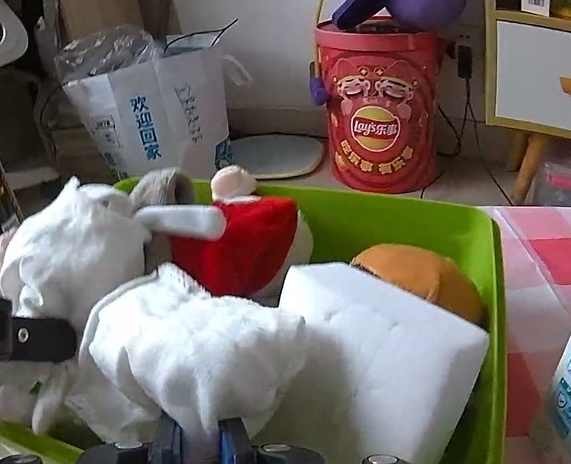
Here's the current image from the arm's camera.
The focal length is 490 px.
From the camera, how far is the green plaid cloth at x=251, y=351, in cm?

Can't see any green plaid cloth

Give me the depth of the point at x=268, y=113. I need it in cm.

Around 130.4 centimetres

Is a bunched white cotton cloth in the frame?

Yes

